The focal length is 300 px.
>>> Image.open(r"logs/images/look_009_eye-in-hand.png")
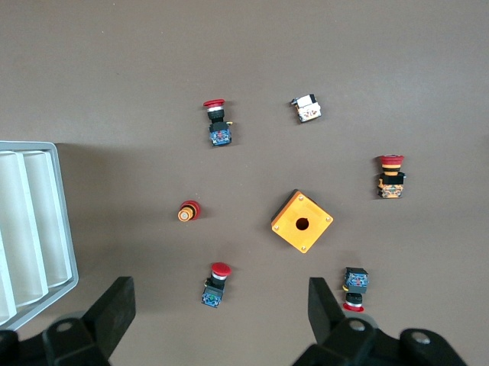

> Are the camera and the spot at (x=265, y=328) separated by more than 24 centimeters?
yep
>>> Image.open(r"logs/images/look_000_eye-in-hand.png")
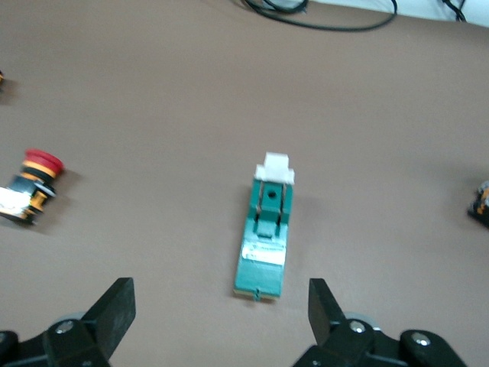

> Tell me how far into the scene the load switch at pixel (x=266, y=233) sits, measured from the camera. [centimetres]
29.0 centimeters
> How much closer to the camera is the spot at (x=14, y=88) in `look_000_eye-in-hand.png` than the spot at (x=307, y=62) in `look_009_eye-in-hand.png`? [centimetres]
11.4 centimeters
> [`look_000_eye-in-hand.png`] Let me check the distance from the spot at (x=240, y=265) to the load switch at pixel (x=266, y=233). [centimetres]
4.0 centimeters
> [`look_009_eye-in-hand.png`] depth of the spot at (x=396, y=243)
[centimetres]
55.1 centimeters
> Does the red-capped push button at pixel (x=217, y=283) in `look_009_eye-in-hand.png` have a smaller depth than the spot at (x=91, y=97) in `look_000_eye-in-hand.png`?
nope
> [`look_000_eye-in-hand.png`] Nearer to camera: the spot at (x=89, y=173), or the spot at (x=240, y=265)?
the spot at (x=240, y=265)
